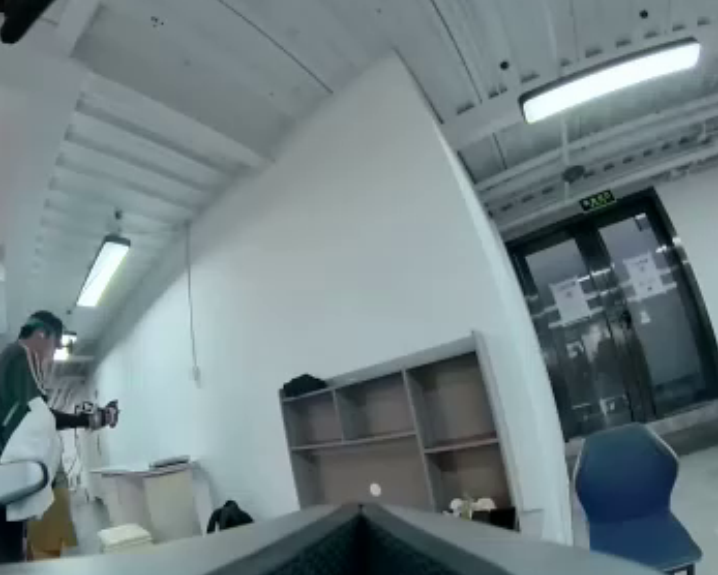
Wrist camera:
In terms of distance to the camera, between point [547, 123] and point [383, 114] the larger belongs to point [547, 123].
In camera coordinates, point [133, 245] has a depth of 2.46 metres.
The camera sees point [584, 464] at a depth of 0.99 metres.
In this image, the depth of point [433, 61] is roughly 1.63 metres.
